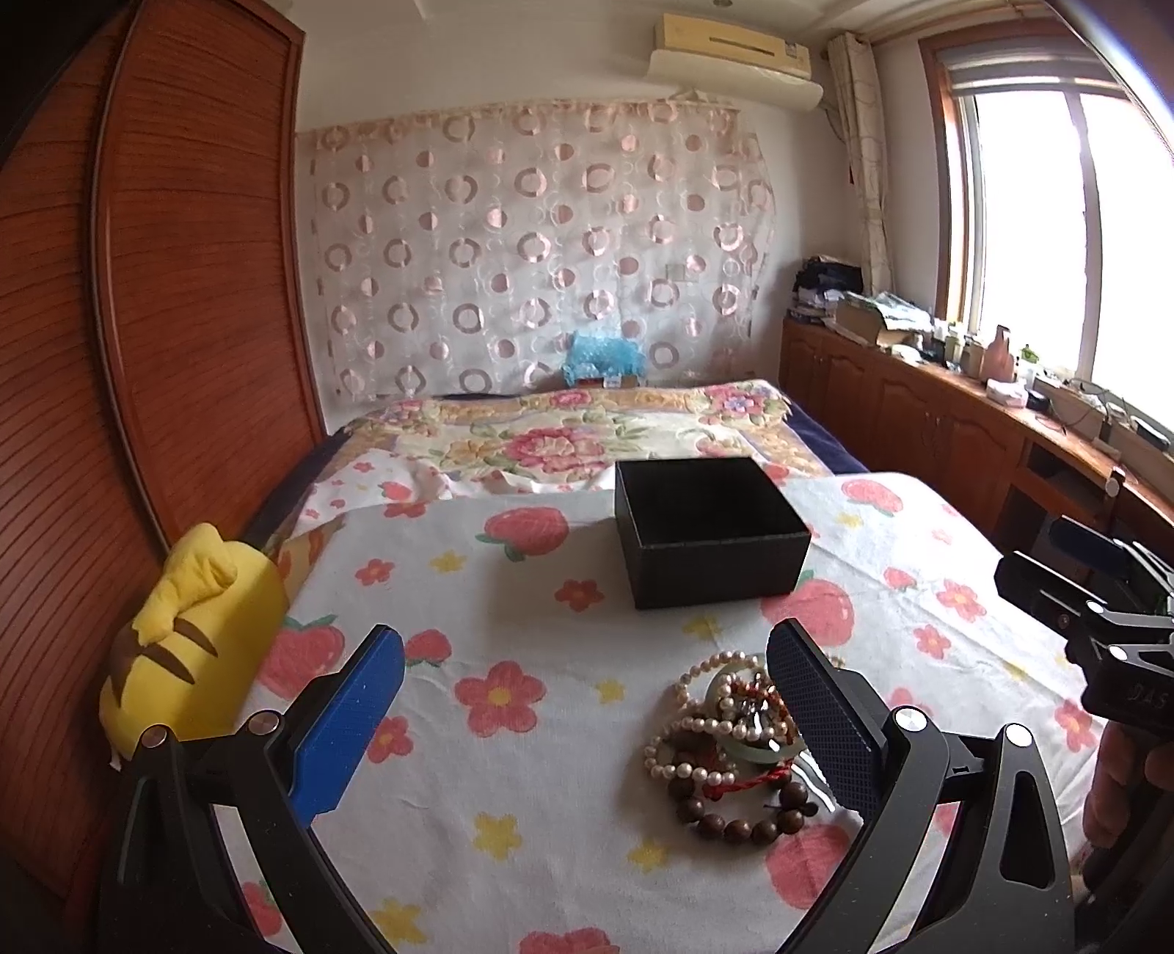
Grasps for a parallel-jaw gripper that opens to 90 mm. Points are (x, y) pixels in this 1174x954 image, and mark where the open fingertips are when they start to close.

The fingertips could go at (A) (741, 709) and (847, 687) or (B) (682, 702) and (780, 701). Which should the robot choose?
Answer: B

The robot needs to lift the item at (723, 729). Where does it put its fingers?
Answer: [[654, 746], [809, 743]]

